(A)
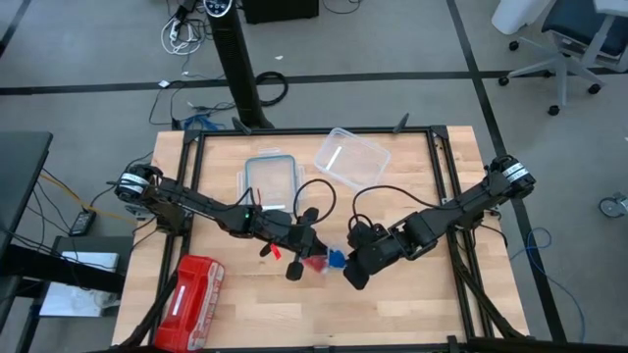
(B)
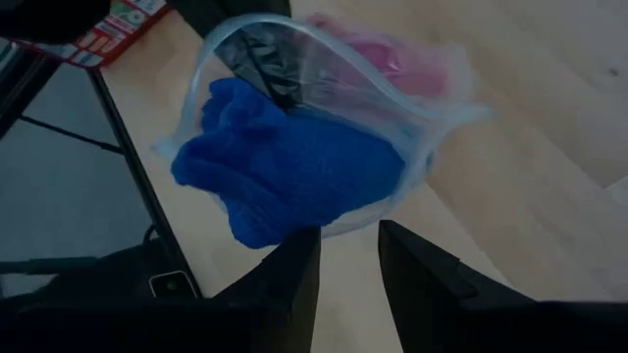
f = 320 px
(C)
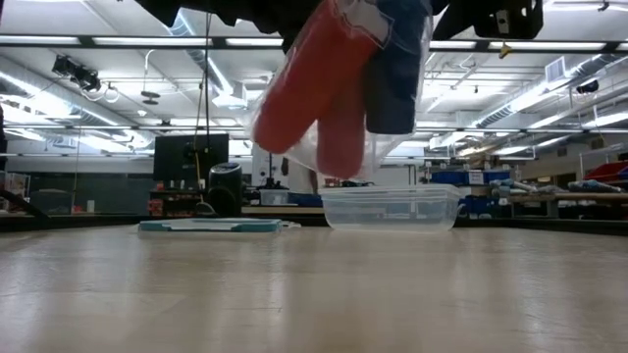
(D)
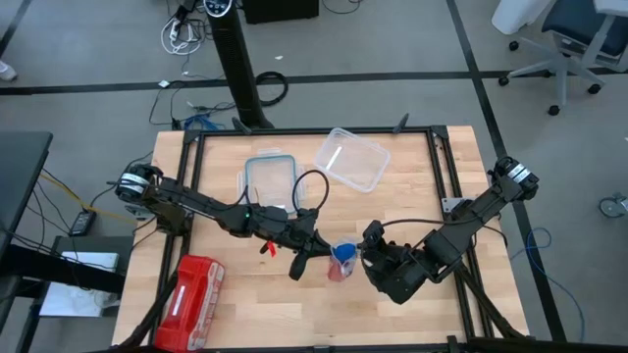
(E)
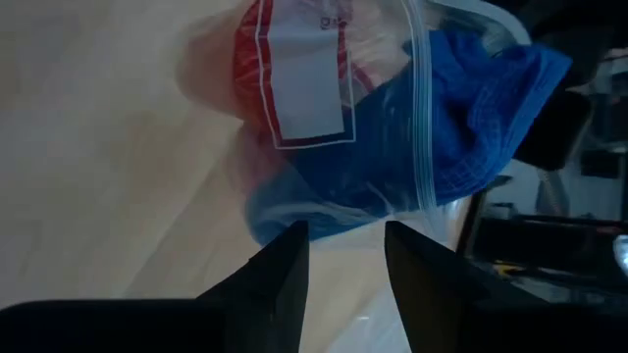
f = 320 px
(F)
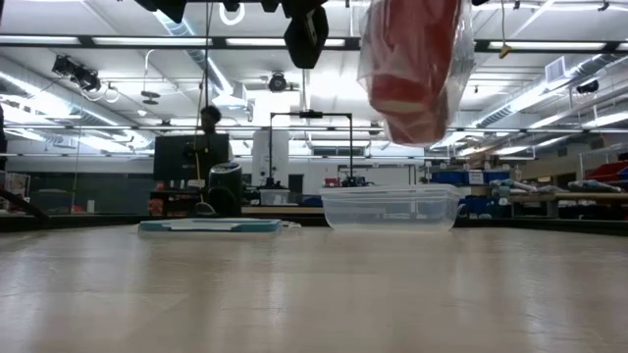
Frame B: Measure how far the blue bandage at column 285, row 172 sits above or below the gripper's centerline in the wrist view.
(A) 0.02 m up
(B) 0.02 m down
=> A
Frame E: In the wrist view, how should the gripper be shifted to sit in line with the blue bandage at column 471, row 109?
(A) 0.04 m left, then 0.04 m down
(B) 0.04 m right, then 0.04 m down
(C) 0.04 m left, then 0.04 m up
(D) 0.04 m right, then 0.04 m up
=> D
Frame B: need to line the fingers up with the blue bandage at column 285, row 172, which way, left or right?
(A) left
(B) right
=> A
